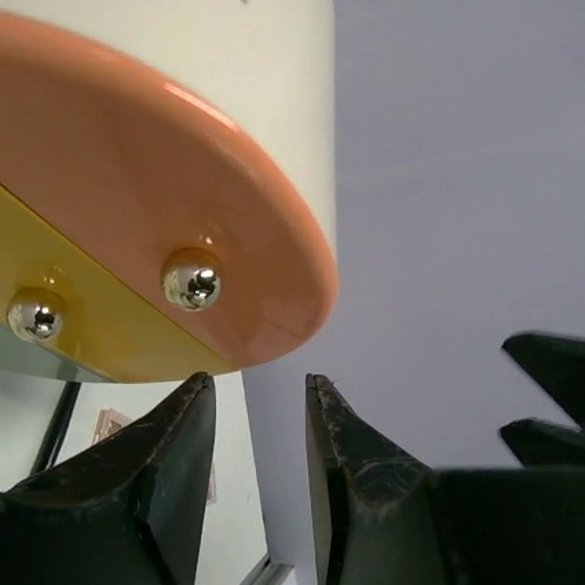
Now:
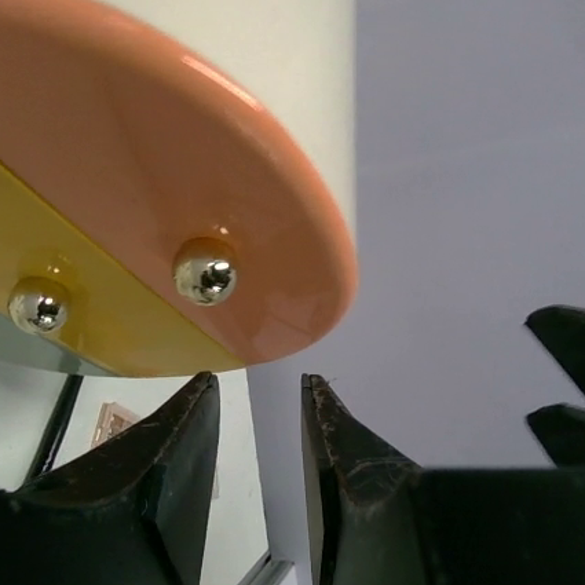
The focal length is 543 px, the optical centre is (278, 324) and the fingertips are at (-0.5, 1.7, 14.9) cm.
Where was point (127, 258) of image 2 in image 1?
[118, 268]
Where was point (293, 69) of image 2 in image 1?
[270, 91]
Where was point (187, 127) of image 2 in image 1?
[170, 148]
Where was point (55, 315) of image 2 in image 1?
[51, 324]
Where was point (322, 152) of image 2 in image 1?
[300, 167]
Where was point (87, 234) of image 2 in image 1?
[80, 246]
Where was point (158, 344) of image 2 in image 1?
[152, 350]
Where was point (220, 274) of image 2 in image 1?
[206, 282]
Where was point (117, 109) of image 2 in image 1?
[105, 132]
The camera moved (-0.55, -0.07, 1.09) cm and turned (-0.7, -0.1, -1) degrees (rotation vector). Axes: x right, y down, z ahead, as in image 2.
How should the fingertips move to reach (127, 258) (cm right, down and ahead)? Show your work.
Same point in image 1: (118, 268)
Lens distortion: small
Without the rotation = (118, 268) rotated by (0.7, 0.1, 1) degrees = (120, 259)
Shift in x = 120 − 127 = -7 px, too small to triangulate
Estimated depth ≈ 19.1 cm
Right of the camera = (x − centre x) × depth ÷ focal length = (127 − 278) × 19.1 ÷ 543 = -5.3 cm
Down from the camera = (y − centre y) × depth ÷ focal length = (258 − 324) × 19.1 ÷ 543 = -2.3 cm
From the fingertips = (right, down, depth) − fingertips = (-5.3, -2.3, 19.1) − (-0.5, 1.7, 14.9) = (-4.8, -4.0, 4.2) cm
Between the fingers? no
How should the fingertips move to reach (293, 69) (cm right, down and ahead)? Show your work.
Same point in image 1: (270, 91)
Lens distortion: small
Without the rotation = (270, 91) rotated by (0.7, 0.1, 1) degrees = (275, 83)
Shift in x = 275 − 293 = -18 px
Pixels from centre = 275 − 278 = -3 px
Depth = (focal length × move right − pixels from centre × move ahead) ÷ shift = (543 × (-0.55) − (-3) × 1.09) ÷ (-18) = (-298.65 − (-3.27)) ÷ (-18) = -295.38 ÷ (-18) = 16.4 cm
Right of the camera = (x − centre x) × depth ÷ focal length = (293 − 278) × 16.4 ÷ 543 = 0.5 cm
Down from the camera = (y − centre y) × depth ÷ focal length = (69 − 324) × 16.4 ÷ 543 = -7.7 cm
From the fingertips = (right, down, depth) − fingertips = (0.5, -7.7, 16.4) − (-0.5, 1.7, 14.9) = (1.0, -9.4, 1.5) cm
Between the fingers? no
